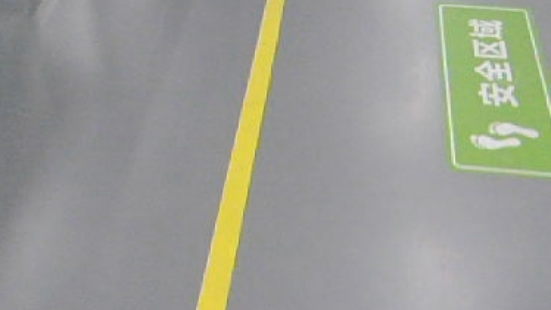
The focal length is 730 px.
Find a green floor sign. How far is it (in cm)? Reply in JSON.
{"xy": [506, 129], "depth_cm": 182.8}
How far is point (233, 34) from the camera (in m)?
2.101
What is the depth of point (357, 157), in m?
1.731
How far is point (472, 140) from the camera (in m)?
1.790
